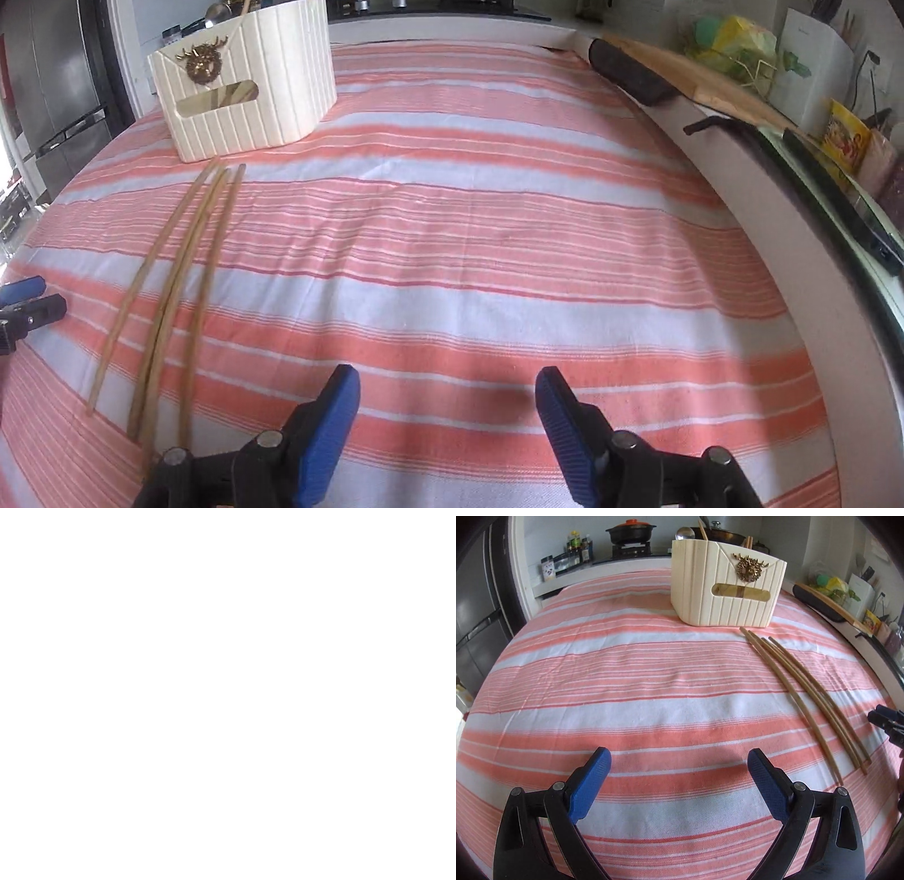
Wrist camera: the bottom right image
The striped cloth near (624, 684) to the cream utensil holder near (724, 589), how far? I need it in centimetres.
18 centimetres.

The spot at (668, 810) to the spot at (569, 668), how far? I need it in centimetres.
17 centimetres.

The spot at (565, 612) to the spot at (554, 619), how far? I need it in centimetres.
3 centimetres.

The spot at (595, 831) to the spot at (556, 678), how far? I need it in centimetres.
16 centimetres.

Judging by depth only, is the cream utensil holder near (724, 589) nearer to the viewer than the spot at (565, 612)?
Yep.

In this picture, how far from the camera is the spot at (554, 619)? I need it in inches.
10 inches.

